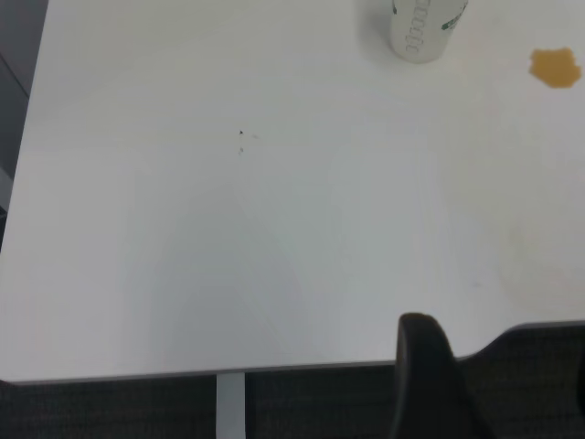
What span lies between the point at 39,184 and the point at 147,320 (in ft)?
0.590

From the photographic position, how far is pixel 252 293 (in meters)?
0.487

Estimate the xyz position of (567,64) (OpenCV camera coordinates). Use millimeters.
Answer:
(281, -170, 593)

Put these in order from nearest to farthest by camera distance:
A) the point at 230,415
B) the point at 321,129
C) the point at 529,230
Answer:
the point at 529,230 → the point at 321,129 → the point at 230,415

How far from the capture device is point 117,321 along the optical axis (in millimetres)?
478

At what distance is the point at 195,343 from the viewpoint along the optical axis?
469mm

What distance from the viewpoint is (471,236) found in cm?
50.9

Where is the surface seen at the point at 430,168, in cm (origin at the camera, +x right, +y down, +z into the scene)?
(12.6, -5.6, 54.0)

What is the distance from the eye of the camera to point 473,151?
548 millimetres

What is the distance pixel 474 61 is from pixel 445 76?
3.8cm

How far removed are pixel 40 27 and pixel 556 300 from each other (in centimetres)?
92.3

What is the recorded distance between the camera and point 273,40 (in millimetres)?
614

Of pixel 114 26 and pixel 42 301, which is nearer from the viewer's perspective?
pixel 42 301

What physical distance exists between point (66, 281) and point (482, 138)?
41.1 cm

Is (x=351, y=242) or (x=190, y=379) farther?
(x=190, y=379)

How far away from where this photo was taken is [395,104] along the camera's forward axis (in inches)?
22.61

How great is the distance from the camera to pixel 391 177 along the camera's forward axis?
0.537m
